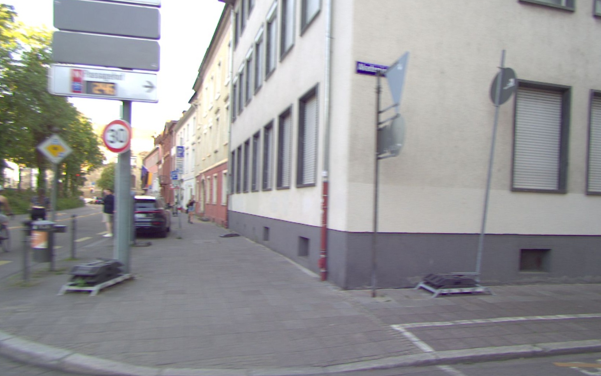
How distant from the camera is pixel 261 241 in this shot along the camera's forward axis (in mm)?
11991

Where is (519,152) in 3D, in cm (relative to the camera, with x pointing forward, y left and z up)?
(753, -431, 67)

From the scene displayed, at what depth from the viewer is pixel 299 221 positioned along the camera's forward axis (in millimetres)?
8655

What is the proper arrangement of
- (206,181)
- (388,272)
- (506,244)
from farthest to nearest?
1. (206,181)
2. (506,244)
3. (388,272)

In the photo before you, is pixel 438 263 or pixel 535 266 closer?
pixel 438 263

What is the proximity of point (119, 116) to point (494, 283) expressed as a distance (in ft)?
24.2

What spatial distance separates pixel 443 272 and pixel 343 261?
5.59 ft

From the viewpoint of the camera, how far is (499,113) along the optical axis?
23.9 ft

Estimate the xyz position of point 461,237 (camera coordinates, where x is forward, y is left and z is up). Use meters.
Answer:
(7.01, -2.97, -0.87)

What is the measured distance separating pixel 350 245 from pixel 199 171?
26.3m

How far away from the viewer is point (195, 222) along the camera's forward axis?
21.3 m

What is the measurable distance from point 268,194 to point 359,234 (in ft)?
17.7

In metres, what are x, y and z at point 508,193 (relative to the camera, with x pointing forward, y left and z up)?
(7.30, -3.99, -0.11)

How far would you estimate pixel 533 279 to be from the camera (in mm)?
7295

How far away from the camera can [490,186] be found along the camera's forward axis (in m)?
7.17

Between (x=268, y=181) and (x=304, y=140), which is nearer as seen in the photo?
(x=304, y=140)

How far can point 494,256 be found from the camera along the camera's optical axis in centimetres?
719

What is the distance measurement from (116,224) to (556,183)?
541 inches

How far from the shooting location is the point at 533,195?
7446 mm

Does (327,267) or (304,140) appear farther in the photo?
(304,140)

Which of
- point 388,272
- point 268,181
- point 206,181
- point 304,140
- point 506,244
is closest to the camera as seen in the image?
point 388,272

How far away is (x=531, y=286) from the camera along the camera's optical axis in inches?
265

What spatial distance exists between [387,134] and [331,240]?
2178mm
